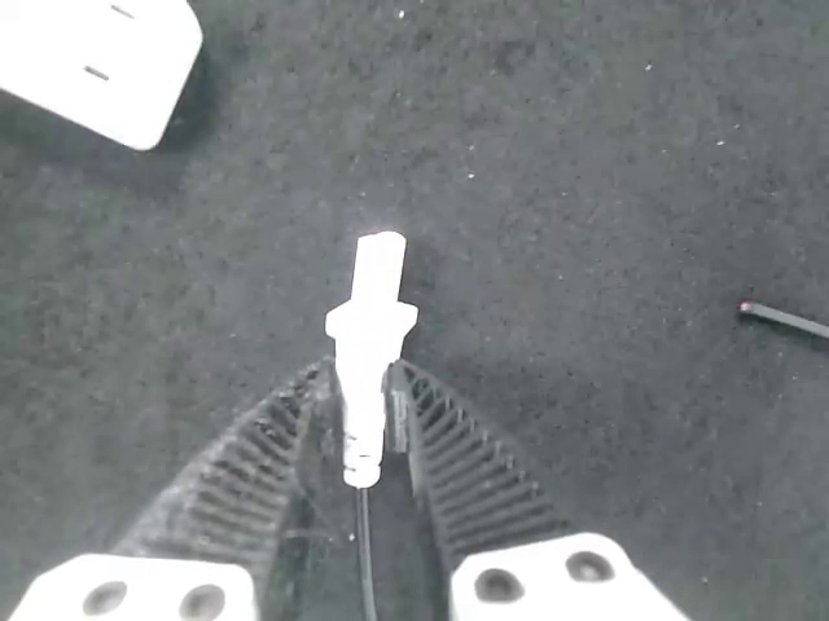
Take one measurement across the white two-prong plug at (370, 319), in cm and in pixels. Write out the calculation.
Actual span: about 4.3 cm
Edges: (344, 432), (392, 231)
Span in the image = sqrt((392 - 344)^2 + (432 - 231)^2) = 207 px
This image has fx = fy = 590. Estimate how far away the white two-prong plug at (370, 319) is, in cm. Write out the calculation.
Distance = focal length * actual span / span in the image = 590 * 4.3 / 207 = 12.3 cm
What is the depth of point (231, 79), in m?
0.12
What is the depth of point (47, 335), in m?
0.12
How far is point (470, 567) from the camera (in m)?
0.08
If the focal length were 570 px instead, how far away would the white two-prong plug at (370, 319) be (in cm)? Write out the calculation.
Distance = focal length * actual span / span in the image = 570 * 4.3 / 207 = 11.8 cm
